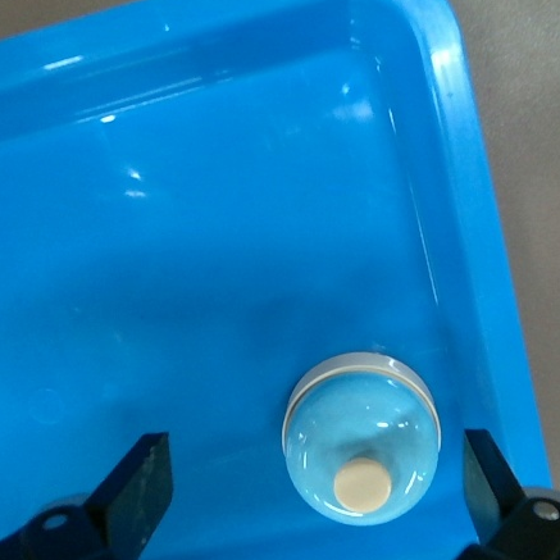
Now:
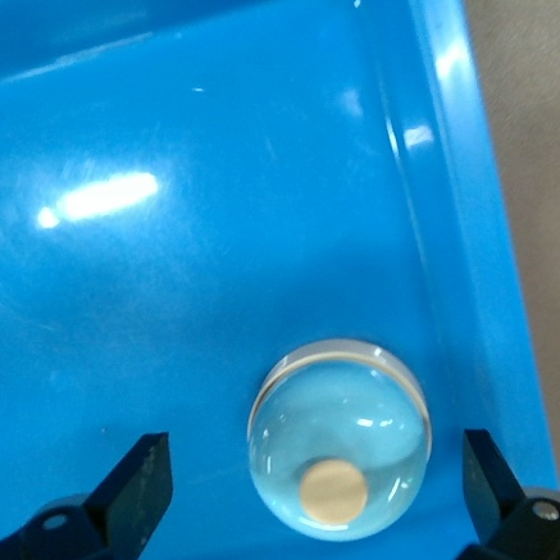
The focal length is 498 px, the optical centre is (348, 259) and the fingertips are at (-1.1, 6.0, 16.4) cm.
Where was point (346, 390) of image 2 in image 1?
[368, 398]
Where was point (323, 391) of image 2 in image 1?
[349, 399]
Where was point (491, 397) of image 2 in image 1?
[490, 395]
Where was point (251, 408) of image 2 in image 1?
[283, 411]
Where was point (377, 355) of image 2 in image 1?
[391, 365]
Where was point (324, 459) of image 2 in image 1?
[353, 457]
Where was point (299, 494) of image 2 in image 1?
[332, 486]
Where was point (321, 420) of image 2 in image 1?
[349, 425]
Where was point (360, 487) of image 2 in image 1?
[384, 480]
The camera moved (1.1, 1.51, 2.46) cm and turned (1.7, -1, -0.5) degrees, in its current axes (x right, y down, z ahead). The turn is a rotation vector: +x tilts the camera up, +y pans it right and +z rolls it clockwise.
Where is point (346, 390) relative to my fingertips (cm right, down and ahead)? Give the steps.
In image 1: (368, 398)
Lens distortion: small
Without the rotation = (368, 398) rotated by (-1.7, 1, 0.5) degrees = (376, 414)
Disparity in x = 376 − 346 = 30 px
Pixels from centre = 376 − 348 = 28 px
Depth = (focal length × move right − pixels from centre × move ahead) / disparity = (498 × 1.1 − 28 × 2.46) / 30 = (547.8 − 68.88) / 30 = 478.92 / 30 = 16.0 cm
Right of the camera = (x − centre x) × depth / focal length = (346 − 348) × 16.0 / 498 = -0.1 cm
Down from the camera = (y − centre y) × depth / focal length = (390 − 259) × 16.0 / 498 = 4.2 cm
From the fingertips = (right, down, depth) − fingertips = (-0.1, 4.2, 16.0) − (-1.1, 6.0, 16.4) = (1.0, -1.8, -0.4) cm
Is that point where the fingertips would close? maybe
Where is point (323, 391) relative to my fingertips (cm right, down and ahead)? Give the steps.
In image 1: (349, 399)
Lens distortion: small
Without the rotation = (349, 399) rotated by (-1.7, 1, 0.5) degrees = (356, 415)
Disparity in x = 356 − 323 = 33 px
Pixels from centre = 356 − 348 = 8 px
Depth = (focal length × move right − pixels from centre × move ahead) / disparity = (498 × 1.1 − 8 × 2.46) / 33 = (547.8 − 19.68) / 33 = 528.12 / 33 = 16.0 cm
Right of the camera = (x − centre x) × depth / focal length = (323 − 348) × 16.0 / 498 = -0.8 cm
Down from the camera = (y − centre y) × depth / focal length = (391 − 259) × 16.0 / 498 = 4.2 cm
From the fingertips = (right, down, depth) − fingertips = (-0.8, 4.2, 16.0) − (-1.1, 6.0, 16.4) = (0.3, -1.8, -0.4) cm
Is that point where the fingertips would close? maybe
